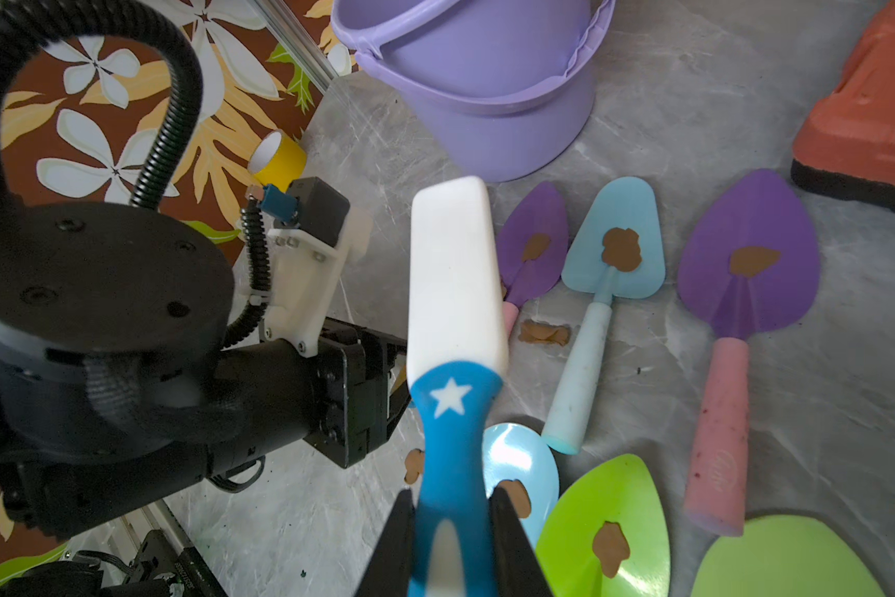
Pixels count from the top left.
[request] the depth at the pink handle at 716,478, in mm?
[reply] 177mm
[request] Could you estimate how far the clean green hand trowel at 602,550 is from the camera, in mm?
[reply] 213mm
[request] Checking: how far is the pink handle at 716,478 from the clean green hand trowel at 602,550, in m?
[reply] 0.079m
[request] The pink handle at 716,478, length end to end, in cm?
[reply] 10.2cm
